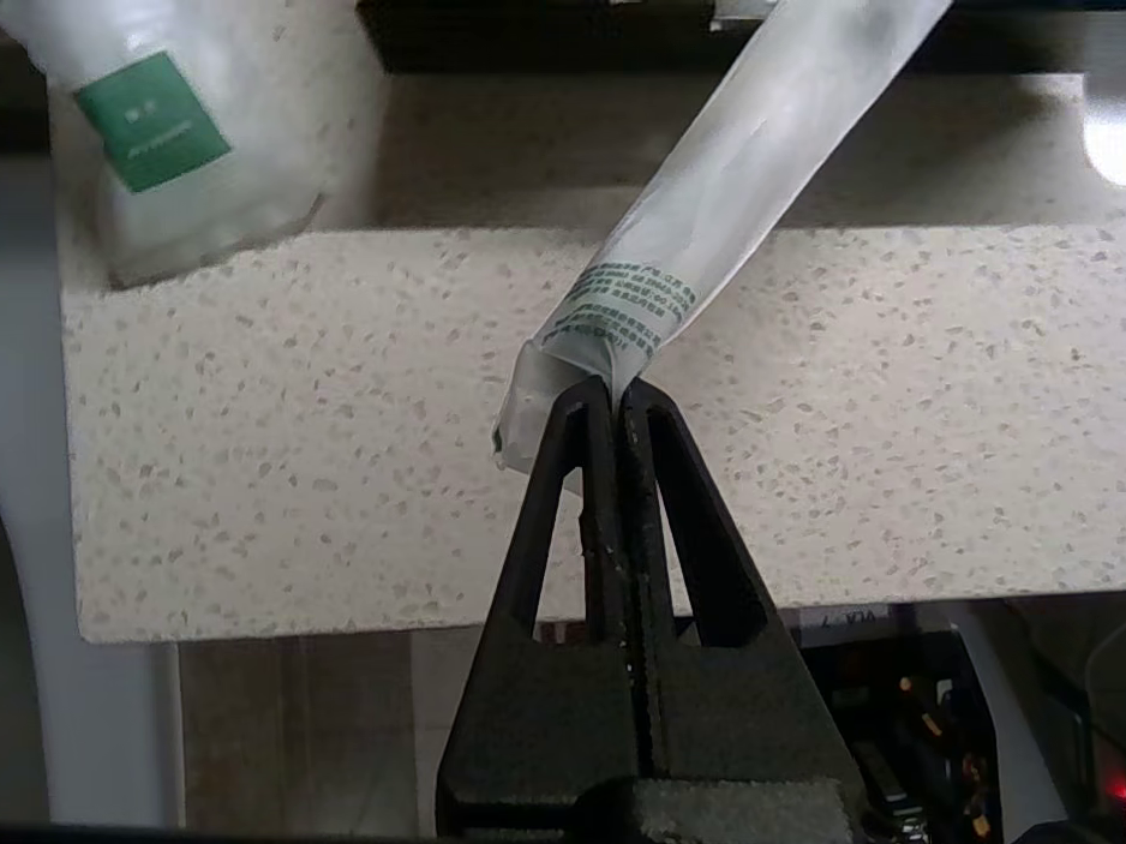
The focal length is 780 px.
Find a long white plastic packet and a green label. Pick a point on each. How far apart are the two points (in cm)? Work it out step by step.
Long white plastic packet: pixel (738, 157), depth ≈ 14.1 cm
Green label: pixel (162, 133), depth ≈ 20.2 cm
Difference across the image ≈ 13.8 cm
Depth difference = 20.2 − 14.1 = 6.1 cm
Distance = √(difference across the image² + depth difference²) = √(13.8² + 6.1²) = 15.1 cm
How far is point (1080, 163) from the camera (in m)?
0.24
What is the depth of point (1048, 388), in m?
0.25
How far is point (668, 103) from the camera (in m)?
0.24
